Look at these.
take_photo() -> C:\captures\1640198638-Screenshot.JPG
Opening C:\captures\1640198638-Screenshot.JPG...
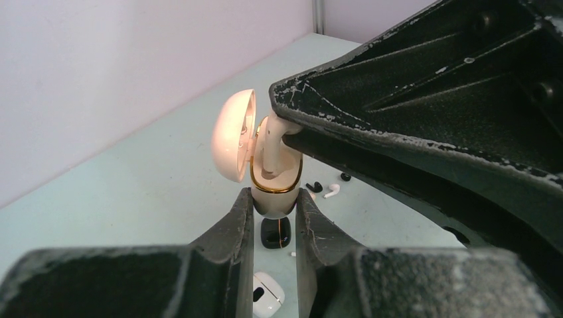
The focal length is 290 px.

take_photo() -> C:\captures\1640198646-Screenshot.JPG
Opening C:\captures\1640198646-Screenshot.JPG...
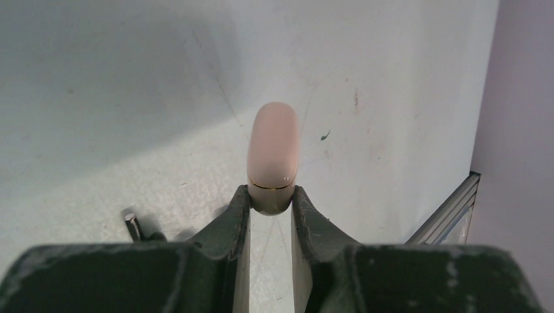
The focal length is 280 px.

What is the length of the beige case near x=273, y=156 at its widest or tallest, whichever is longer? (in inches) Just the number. 2.1
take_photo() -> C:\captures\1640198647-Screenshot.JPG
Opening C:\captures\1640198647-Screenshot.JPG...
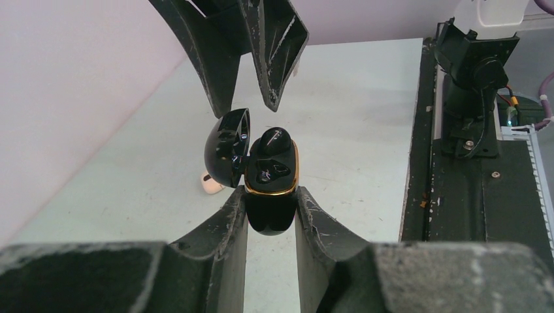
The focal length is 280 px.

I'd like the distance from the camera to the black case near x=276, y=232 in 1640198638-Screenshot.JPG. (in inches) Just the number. 16.1
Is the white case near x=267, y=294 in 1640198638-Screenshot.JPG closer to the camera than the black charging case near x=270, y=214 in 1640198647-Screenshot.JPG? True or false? false
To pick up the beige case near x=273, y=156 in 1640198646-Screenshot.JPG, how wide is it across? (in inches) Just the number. 0.9
